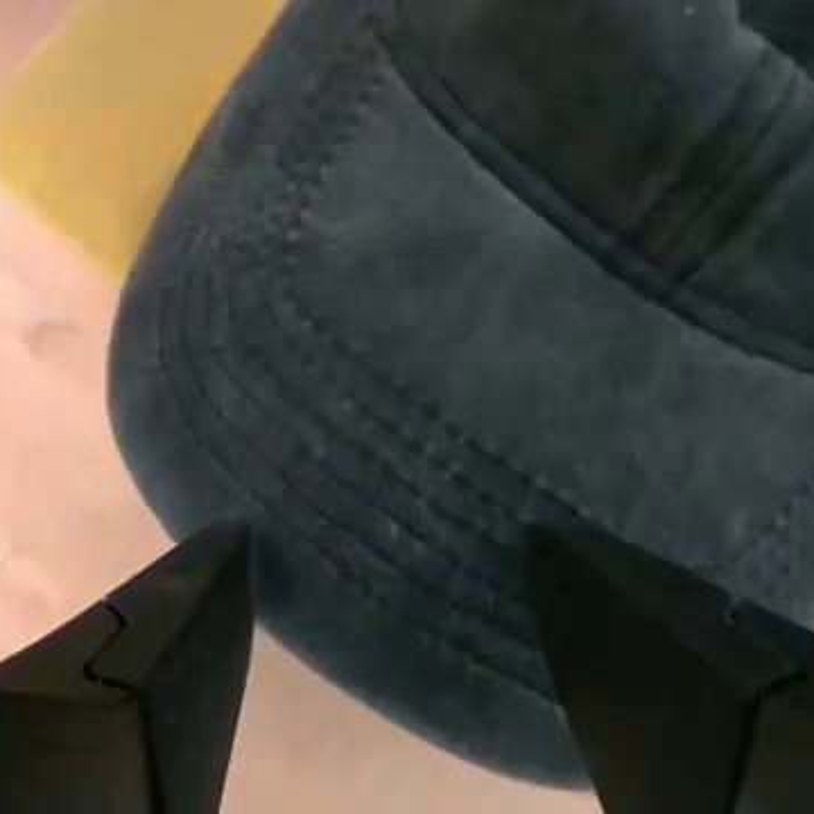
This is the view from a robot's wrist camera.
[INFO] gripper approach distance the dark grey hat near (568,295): 4.1 cm
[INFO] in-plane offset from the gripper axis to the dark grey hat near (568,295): 3.5 cm to the right / 2.8 cm up
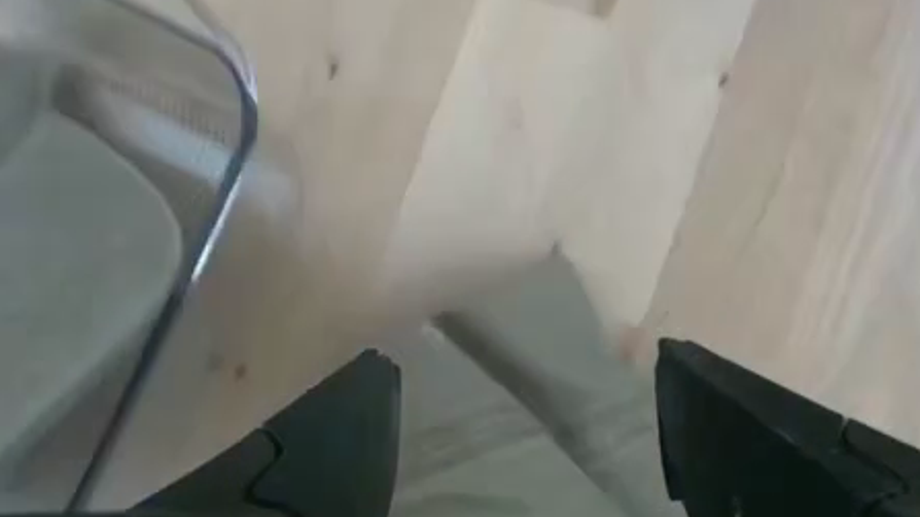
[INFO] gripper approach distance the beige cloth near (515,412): 6.4 cm
